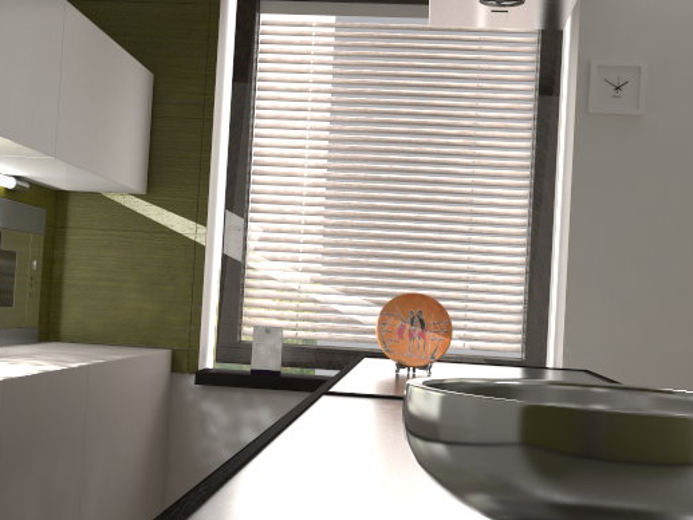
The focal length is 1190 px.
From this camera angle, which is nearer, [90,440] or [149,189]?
[90,440]

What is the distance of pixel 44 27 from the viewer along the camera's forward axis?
3019 millimetres

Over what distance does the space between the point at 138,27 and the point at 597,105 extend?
1.63 metres

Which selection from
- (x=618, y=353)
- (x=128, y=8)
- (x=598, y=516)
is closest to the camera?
(x=598, y=516)

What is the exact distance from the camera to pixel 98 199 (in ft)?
13.9

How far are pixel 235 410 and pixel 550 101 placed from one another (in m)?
1.58

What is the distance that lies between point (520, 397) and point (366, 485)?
159 mm

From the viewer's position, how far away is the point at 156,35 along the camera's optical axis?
4253mm

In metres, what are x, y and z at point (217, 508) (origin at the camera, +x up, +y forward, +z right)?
(-0.19, 0.91, -0.10)

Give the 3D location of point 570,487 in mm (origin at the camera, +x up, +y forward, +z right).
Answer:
(-146, 772, 143)

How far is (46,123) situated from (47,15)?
28 centimetres

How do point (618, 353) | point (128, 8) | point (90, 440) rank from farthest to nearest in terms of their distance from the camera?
point (128, 8) > point (618, 353) > point (90, 440)

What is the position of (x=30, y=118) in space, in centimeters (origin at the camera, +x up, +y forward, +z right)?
(35, 294, -79)

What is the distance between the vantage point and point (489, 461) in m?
0.80

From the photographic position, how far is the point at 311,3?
14.4 feet

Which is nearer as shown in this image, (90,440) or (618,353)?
(90,440)

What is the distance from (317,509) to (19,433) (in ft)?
6.00

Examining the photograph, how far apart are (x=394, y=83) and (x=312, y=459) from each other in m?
3.28

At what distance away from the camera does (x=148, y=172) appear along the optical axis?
4.23 metres

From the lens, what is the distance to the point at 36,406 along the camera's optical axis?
2.72 m

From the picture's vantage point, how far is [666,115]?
402 cm

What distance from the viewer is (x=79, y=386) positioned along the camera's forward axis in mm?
3059

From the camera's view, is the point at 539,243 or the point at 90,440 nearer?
the point at 90,440
